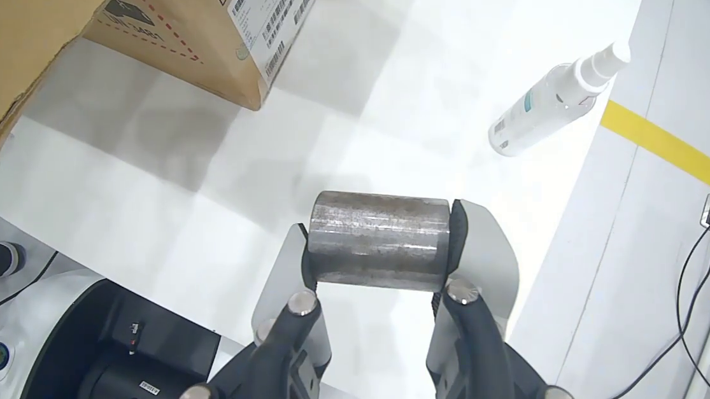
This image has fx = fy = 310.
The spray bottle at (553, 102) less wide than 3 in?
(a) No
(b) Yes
(b) Yes
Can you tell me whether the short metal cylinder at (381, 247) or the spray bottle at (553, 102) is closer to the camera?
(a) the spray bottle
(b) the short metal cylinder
(b) the short metal cylinder
